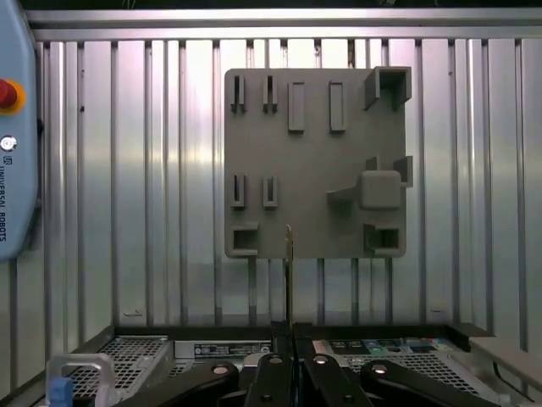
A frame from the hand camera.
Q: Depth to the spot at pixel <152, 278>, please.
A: Estimated at 38.7 cm.
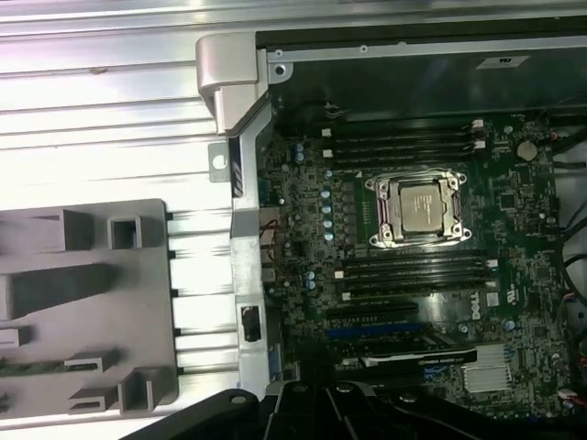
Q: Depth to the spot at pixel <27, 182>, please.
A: Estimated at 37.2 cm.
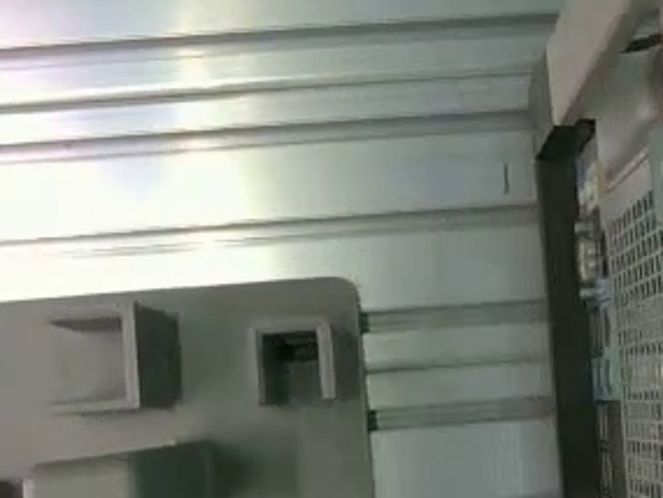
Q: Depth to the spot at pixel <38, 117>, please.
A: Estimated at 39.7 cm.
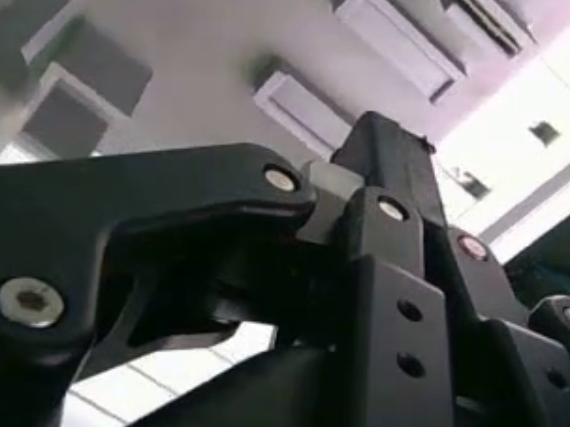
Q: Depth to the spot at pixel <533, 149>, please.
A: Estimated at 32.2 cm.
